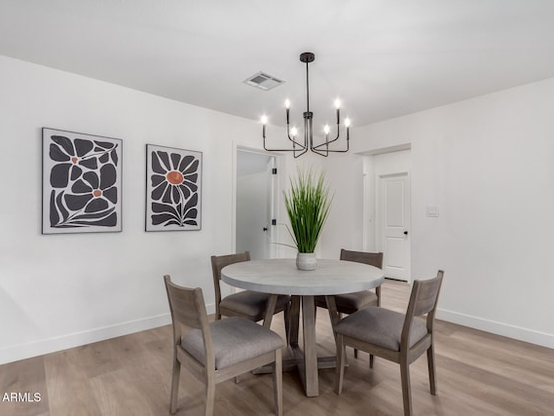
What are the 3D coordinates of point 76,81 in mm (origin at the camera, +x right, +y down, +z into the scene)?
(-1712, -1082, 2710)

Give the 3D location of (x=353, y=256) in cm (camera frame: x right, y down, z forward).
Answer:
(72, 45, 290)

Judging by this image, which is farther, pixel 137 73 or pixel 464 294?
pixel 464 294

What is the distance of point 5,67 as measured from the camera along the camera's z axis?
2421 mm

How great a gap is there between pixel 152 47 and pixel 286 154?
92.8 inches

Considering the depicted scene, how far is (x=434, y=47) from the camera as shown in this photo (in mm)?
2203

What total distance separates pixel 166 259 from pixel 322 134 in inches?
111

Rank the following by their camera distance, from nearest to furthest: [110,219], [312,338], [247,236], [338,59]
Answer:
1. [312,338]
2. [338,59]
3. [110,219]
4. [247,236]

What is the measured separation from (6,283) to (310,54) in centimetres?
286

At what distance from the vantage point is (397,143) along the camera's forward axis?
12.7 feet

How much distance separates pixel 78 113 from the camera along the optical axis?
2.72 m

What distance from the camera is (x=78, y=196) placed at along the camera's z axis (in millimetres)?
2690

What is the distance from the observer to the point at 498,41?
6.98 feet

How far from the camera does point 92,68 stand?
8.51 ft

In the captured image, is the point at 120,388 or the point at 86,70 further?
the point at 86,70

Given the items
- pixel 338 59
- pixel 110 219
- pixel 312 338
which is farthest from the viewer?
pixel 110 219

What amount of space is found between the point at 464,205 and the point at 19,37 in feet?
13.2

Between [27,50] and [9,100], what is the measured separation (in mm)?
418

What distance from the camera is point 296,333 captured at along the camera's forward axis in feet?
8.34

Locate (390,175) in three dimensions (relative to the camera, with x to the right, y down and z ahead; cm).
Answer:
(196, -55, 533)

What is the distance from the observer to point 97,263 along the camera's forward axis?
9.26 feet

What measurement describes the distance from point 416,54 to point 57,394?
336 cm
